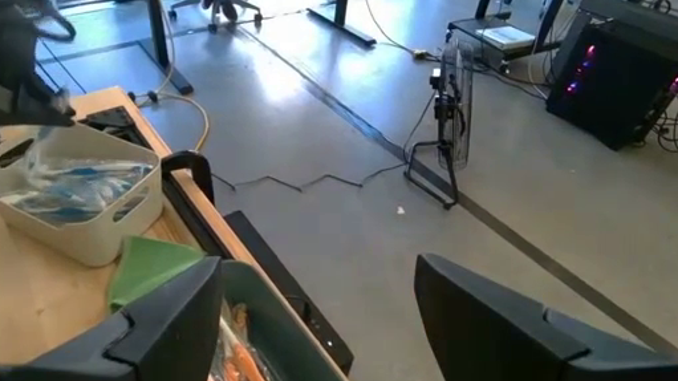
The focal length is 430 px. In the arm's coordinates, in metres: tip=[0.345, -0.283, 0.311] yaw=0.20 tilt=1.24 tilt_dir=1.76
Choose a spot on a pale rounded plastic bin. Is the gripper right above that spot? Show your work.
Pale rounded plastic bin: pixel (89, 240)
Where the gripper would land: below the image
Gap right in the image ≈ -0.215 m
Gap up in the image ≈ 0.252 m
Image right, in the arm's axes = (cos(yaw), sin(yaw)) = (cos(0.20), sin(0.20)) = (0.980, 0.199)
Image up, in the arm's axes = (-sin(yaw), cos(yaw)) = (-0.199, 0.980)
Move = gap right * image right + gap up * image up = -0.215 * (0.980, 0.199) + 0.252 * (-0.199, 0.980) = (-0.261, 0.204) m
Goal = tip + move = (0.345, -0.283) + (-0.261, 0.204) = (0.084, -0.079) m
Distance to move = sqrt((-0.261)^2 + 0.204^2) = 0.331 m
Lined up (within 0.02 m)? 0.331 >= 0.02, so no
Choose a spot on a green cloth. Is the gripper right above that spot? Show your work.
Green cloth: pixel (154, 260)
Where the gripper would land: below the image
Gap right in the image ≈ -0.151 m
Gap up in the image ≈ 0.255 m
Image right, in the arm's axes = (cos(yaw), sin(yaw)) = (cos(0.20), sin(0.20)) = (0.980, 0.199)
Image up, in the arm's axes = (-sin(yaw), cos(yaw)) = (-0.199, 0.980)
Move = gap right * image right + gap up * image up = -0.151 * (0.980, 0.199) + 0.255 * (-0.199, 0.980) = (-0.199, 0.220) m
Goal = tip + move = (0.345, -0.283) + (-0.199, 0.220) = (0.146, -0.063) m
Distance to move = sqrt((-0.199)^2 + 0.220^2) = 0.297 m
Lined up (within 0.02 m)? 0.297 >= 0.02, so no
